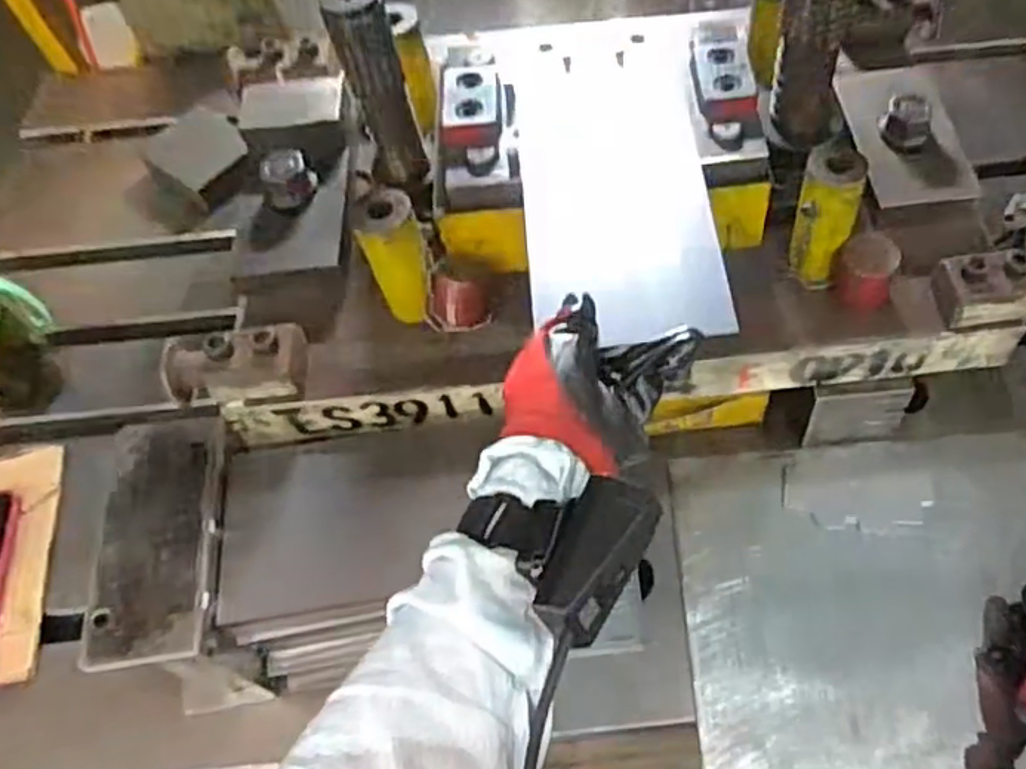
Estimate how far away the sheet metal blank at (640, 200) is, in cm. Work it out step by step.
Edge pixels: (629, 61), (629, 344)
Actual size ≈ 19.1 cm
Size in the image = 344 - 61 = 283 px
Focal length ≈ 830 px
Depth = focal length × actual size / size in the image = 830 × 19.1 / 283 = 56.0 cm
